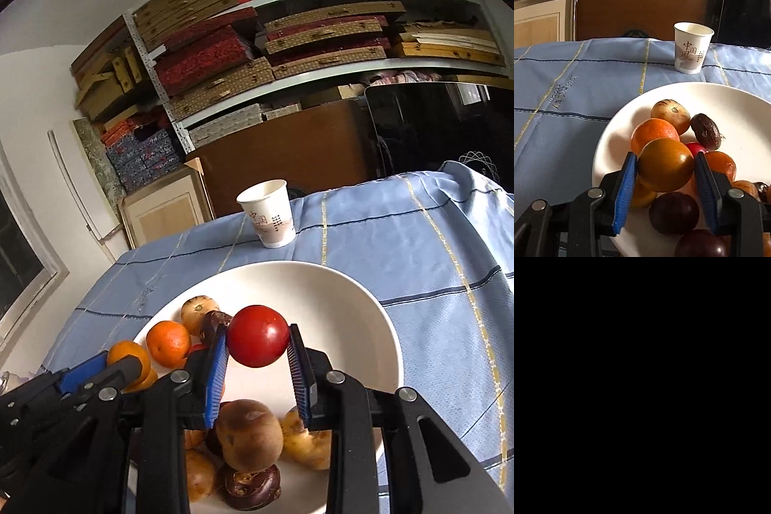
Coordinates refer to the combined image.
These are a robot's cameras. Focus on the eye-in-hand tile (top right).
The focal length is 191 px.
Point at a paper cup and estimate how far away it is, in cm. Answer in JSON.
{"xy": [692, 52], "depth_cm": 32.3}
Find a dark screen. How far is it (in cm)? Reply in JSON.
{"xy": [770, 24], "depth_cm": 98.7}
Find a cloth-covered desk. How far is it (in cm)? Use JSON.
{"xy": [543, 98], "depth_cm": 26.2}
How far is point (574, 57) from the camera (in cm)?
37.0
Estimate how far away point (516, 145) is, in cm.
18.9
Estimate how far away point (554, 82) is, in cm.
29.6
